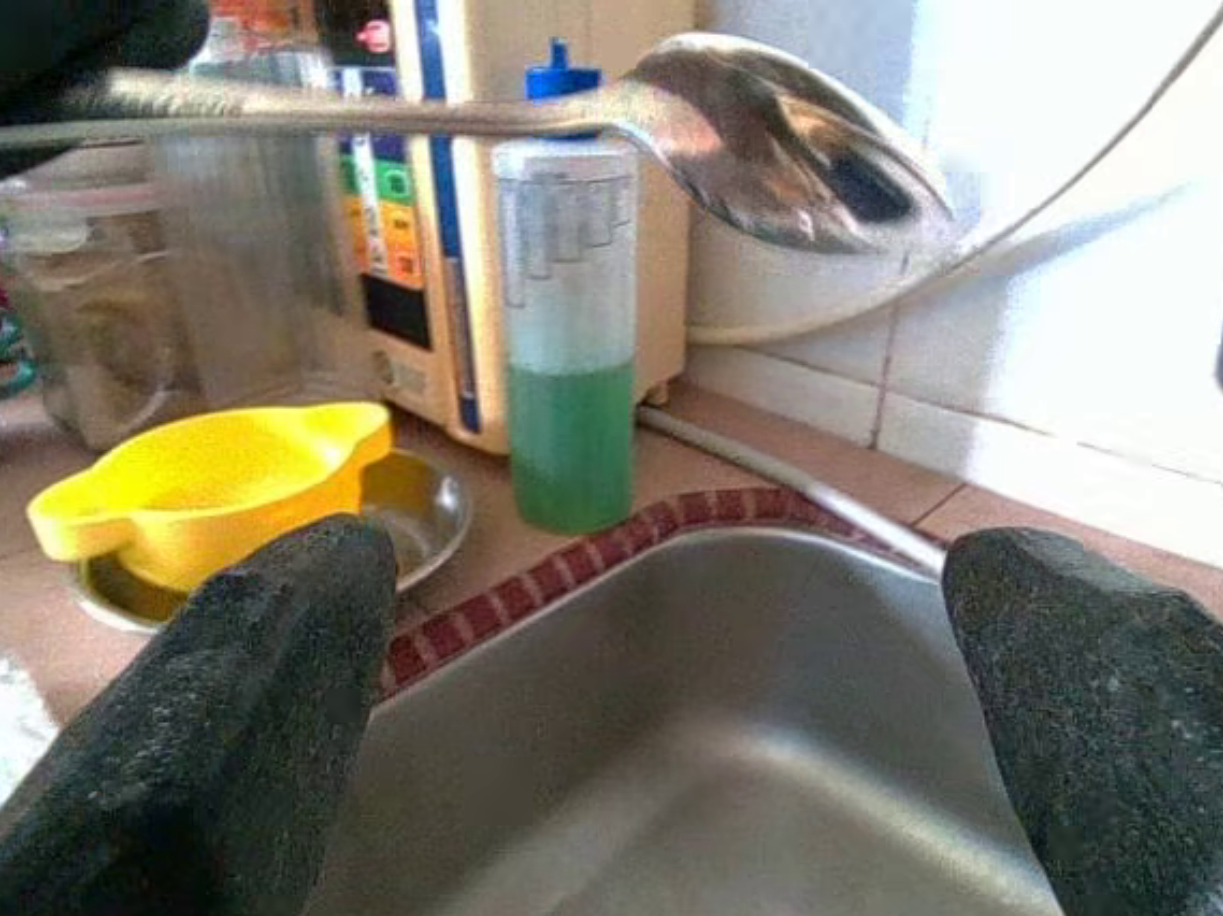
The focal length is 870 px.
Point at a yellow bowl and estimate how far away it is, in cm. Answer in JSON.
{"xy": [194, 493], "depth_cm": 38.9}
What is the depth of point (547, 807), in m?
0.424
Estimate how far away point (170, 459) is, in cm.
38.7
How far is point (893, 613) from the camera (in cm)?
40.5
